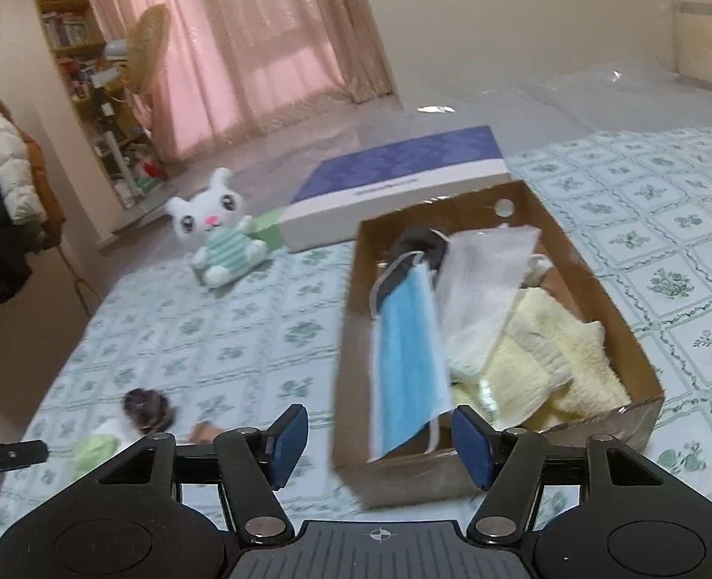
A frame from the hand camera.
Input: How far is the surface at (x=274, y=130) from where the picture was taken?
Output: 78.1 in
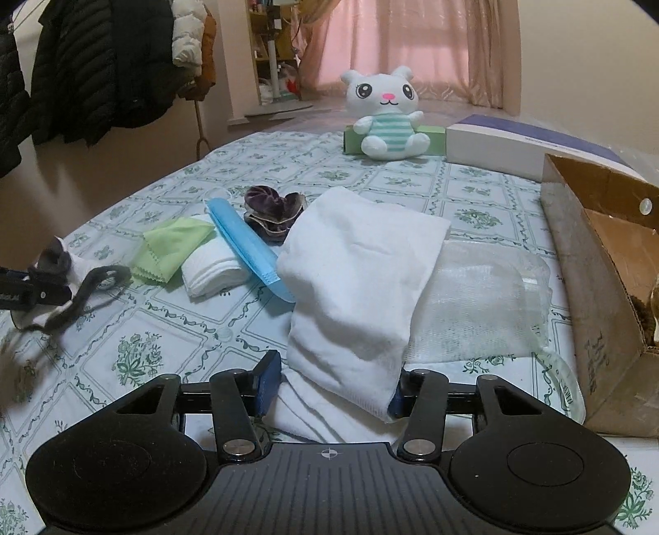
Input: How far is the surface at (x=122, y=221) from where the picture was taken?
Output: 14.6 in
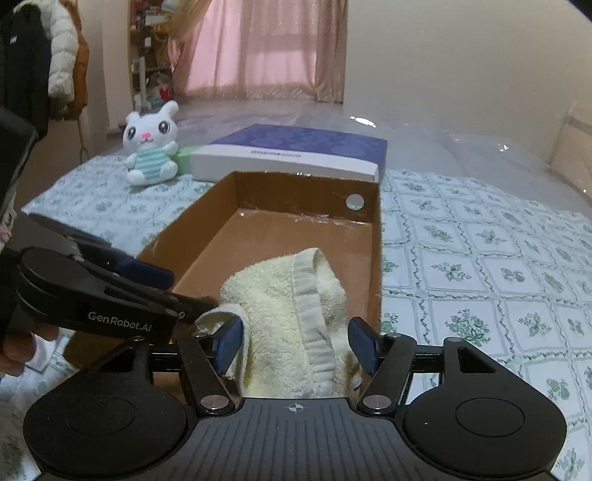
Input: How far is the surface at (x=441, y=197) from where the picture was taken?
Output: 18.3 in
